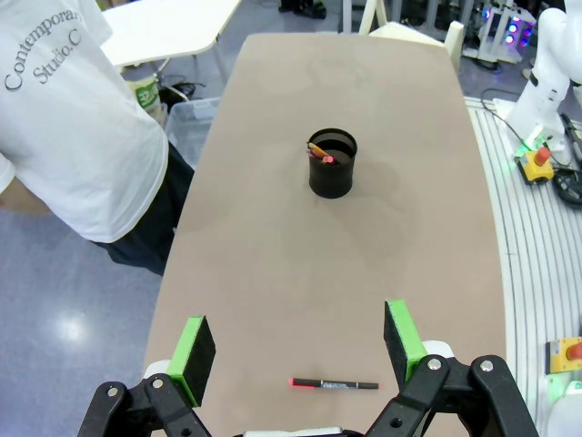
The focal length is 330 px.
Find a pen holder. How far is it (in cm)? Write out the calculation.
Pixel: (330, 179)
Edges: (332, 128), (332, 198)
Apparent size = 198 - 128 = 70 px
True size ≈ 12.3 cm
Depth = focal length · true size / apparent size = 330 · 12.3 / 70 = 58.0 cm
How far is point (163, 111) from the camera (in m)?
1.850
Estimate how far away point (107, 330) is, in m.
1.437
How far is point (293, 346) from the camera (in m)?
0.485
